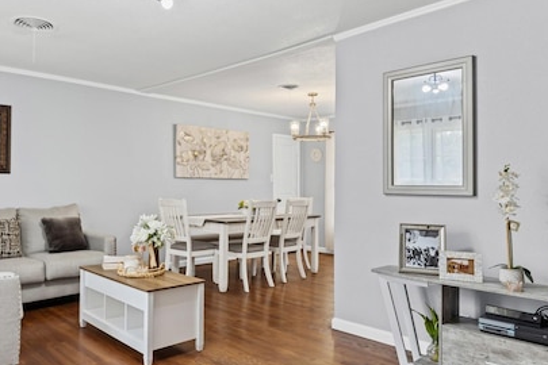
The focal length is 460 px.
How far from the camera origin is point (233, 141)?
7062 millimetres

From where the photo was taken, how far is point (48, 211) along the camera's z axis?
15.1 feet

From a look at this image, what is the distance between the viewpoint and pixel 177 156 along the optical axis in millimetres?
6246

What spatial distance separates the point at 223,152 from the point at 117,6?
3.98m

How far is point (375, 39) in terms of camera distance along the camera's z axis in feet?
11.7

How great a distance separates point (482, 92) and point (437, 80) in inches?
11.8

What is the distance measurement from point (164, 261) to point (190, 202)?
1.13 m

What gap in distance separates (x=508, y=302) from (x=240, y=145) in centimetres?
483

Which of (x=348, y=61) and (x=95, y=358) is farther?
(x=348, y=61)

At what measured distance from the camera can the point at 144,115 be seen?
5867mm

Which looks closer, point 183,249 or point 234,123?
point 183,249

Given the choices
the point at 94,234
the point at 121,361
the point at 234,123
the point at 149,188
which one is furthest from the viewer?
the point at 234,123

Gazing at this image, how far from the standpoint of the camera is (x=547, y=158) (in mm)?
2804

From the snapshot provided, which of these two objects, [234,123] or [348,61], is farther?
[234,123]

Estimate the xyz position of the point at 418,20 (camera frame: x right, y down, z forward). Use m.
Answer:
(0.99, -1.12, 3.35)

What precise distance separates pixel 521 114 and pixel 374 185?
105cm

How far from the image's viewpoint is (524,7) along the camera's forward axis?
290 centimetres

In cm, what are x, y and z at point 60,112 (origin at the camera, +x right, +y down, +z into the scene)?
(-245, -80, 498)

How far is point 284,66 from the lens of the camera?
4795mm

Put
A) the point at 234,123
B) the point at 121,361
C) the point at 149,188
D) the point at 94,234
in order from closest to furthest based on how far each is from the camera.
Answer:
the point at 121,361
the point at 94,234
the point at 149,188
the point at 234,123

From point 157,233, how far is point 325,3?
1970mm

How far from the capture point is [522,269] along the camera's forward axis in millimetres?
2629

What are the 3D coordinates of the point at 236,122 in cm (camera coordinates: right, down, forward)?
(-61, -94, 716)
